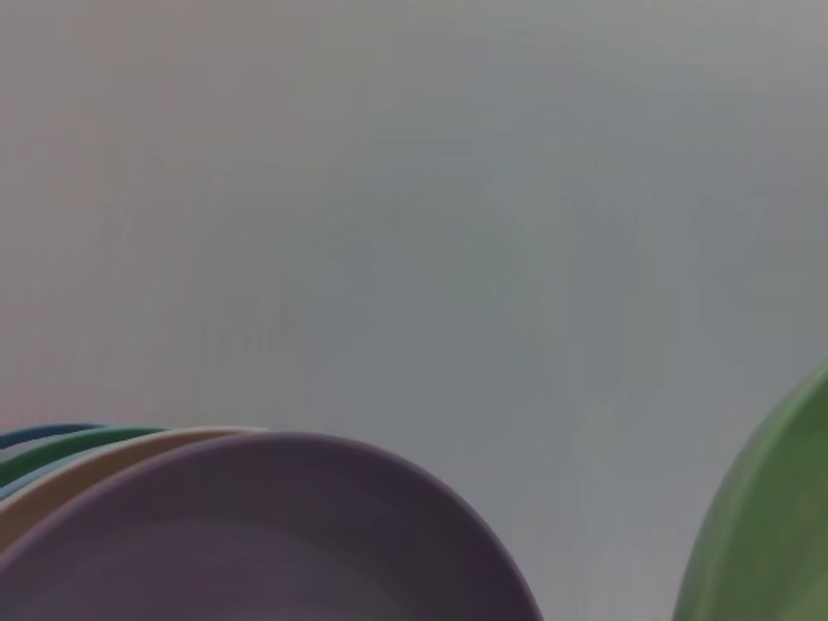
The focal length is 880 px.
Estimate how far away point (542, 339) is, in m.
0.45
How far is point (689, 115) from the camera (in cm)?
48.6
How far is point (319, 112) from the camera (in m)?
0.42
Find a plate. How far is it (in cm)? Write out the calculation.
Pixel: (251, 527)
Edge pixels: (35, 527), (485, 527)
Apparent size = 485 − 35 = 450 px
True size ≈ 13.0 cm
Depth = focal length × true size / apparent size = 880 × 13.0 / 450 = 25.4 cm
